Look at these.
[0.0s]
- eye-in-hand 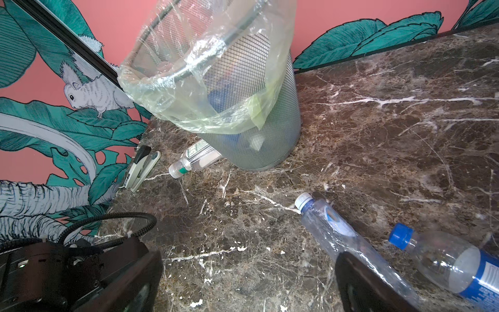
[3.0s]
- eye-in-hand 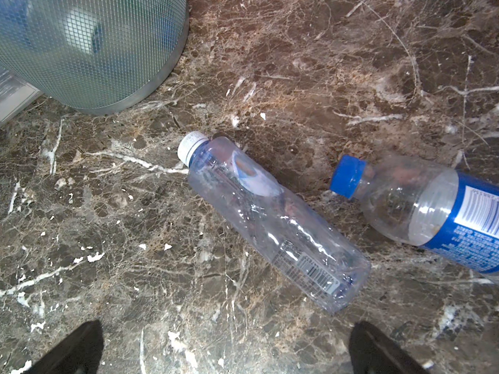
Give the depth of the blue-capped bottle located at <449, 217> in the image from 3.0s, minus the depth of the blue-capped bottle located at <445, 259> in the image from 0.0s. -0.041 m.
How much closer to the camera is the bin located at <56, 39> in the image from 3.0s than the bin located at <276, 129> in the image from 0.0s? 0.116 m.
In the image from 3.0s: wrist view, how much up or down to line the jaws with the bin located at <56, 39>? 0.101 m up.
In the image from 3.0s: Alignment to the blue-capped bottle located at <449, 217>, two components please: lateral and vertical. 0.146 m to the right, 0.003 m up.
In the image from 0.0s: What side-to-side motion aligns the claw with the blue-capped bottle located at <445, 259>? 0.231 m to the right.
